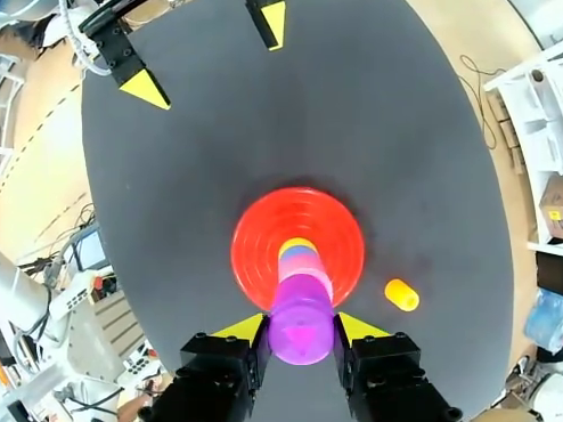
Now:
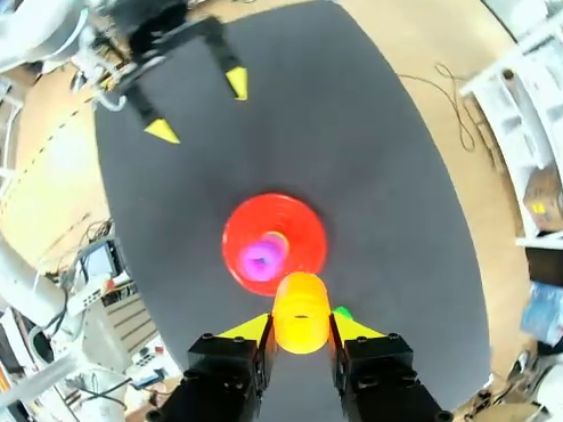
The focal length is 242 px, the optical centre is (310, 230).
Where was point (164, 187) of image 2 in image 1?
[157, 171]
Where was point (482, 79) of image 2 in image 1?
[509, 77]
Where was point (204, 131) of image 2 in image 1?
[211, 101]
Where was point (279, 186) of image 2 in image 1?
[306, 178]
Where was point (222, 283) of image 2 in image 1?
[228, 294]
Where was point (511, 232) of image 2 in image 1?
[524, 236]
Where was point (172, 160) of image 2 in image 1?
[172, 139]
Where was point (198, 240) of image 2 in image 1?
[198, 239]
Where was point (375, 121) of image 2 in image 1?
[424, 106]
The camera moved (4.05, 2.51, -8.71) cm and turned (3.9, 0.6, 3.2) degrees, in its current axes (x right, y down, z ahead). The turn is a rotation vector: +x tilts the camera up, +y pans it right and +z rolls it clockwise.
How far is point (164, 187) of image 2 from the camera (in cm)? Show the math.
In image 1: (157, 171)
Lens distortion: too large to triangulate
Estimated depth ≈ 38.6 cm
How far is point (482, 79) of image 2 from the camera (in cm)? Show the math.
In image 1: (509, 77)
Lens distortion: too large to triangulate
Estimated depth ≈ 91.1 cm
